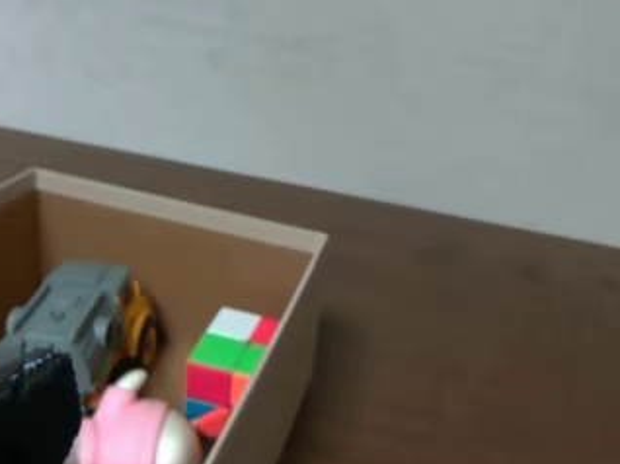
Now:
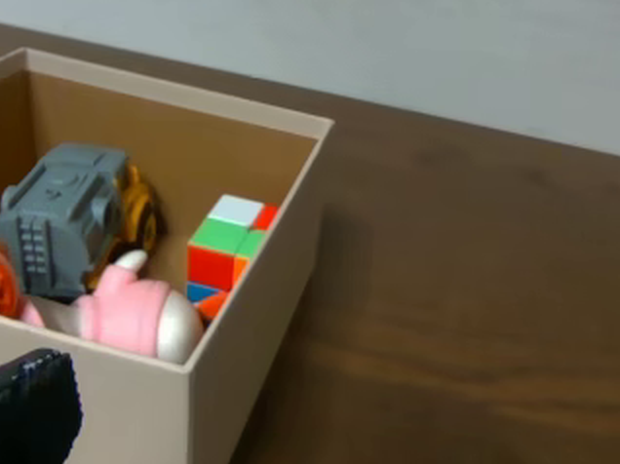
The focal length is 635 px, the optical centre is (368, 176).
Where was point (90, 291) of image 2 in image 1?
[90, 413]
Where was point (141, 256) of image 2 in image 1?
[141, 375]
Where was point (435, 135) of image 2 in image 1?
[430, 231]
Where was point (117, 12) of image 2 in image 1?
[123, 118]
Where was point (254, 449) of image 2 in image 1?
out of view
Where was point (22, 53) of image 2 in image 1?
[31, 174]
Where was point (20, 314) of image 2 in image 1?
hidden
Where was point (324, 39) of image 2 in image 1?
[321, 141]
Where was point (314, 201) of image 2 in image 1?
[310, 314]
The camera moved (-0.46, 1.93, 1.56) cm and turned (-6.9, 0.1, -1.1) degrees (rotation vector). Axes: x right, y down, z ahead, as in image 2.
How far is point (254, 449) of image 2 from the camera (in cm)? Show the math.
Match in image 1: out of view, so can't triangulate
Estimated depth ≈ 27.8 cm
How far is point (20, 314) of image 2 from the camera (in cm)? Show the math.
Match in image 1: hidden, so can't triangulate
Estimated depth ≈ 23.4 cm
